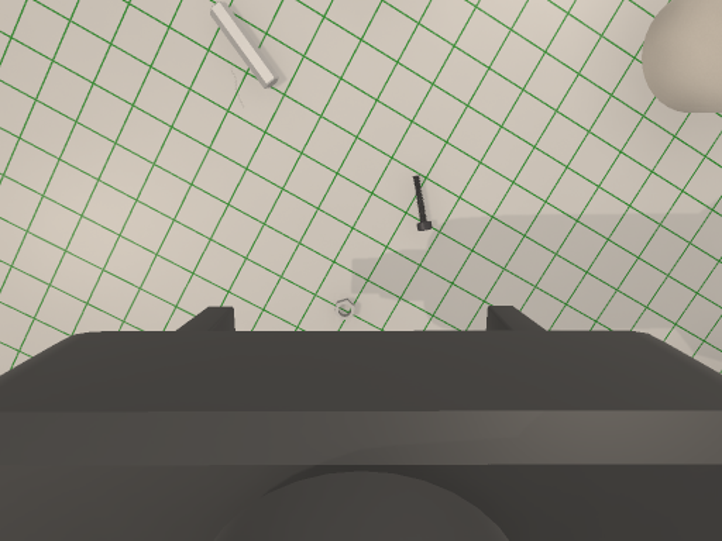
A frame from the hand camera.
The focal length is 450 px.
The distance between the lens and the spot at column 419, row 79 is 0.218 meters.
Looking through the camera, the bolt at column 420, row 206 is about 0.223 meters away.
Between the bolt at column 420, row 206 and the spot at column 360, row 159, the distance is 0.038 meters.
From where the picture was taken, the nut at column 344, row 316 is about 0.233 meters away.
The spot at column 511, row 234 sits 0.233 meters from the camera.
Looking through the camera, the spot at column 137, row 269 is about 0.228 meters away.
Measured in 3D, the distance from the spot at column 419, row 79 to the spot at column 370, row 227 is 0.076 meters.
